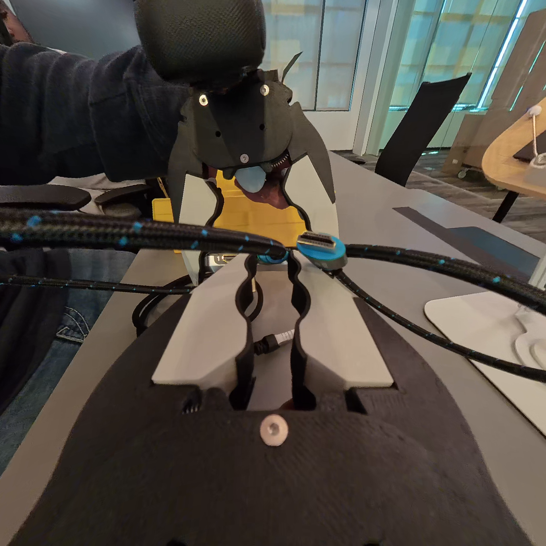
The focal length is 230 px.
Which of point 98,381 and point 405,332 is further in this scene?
point 405,332

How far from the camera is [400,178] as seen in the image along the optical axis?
1.041 metres

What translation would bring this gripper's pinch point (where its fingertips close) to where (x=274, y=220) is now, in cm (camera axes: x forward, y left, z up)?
(23.3, -0.3, 7.3)

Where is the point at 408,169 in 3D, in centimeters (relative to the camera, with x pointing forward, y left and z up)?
(100.7, -59.5, 45.7)

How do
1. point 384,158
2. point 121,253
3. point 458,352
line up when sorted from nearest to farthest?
point 458,352, point 121,253, point 384,158

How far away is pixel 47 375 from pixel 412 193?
86.7 centimetres

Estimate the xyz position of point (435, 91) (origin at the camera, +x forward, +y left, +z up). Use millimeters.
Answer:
(1009, -717, 798)

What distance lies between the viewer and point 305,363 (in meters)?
0.070

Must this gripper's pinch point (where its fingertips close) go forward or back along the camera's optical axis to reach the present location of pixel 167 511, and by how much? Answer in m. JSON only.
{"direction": "back", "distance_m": 0.113}

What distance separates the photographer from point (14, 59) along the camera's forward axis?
0.223 meters

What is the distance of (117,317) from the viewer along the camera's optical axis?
287mm

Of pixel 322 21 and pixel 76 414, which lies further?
pixel 322 21

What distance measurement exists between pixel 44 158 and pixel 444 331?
503mm

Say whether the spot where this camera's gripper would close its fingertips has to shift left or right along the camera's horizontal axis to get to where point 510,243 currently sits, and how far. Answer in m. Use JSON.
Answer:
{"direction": "right", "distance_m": 0.456}

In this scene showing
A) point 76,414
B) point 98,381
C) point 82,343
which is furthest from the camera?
point 82,343

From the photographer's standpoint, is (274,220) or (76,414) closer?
(76,414)

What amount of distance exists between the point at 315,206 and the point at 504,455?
0.779ft

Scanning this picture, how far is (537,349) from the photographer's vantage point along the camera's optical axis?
235 mm

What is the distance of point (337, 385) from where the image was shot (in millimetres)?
64

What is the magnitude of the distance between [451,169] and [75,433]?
470.9 centimetres

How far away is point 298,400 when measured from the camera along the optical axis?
0.205m

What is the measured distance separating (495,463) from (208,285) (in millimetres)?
247

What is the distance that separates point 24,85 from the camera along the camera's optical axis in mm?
228

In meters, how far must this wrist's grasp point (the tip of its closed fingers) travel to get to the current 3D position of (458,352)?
0.147

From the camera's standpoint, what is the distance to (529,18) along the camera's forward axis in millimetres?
2404

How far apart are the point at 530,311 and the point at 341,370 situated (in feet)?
1.176

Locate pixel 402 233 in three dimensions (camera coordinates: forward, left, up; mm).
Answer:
(474, -268, 82)
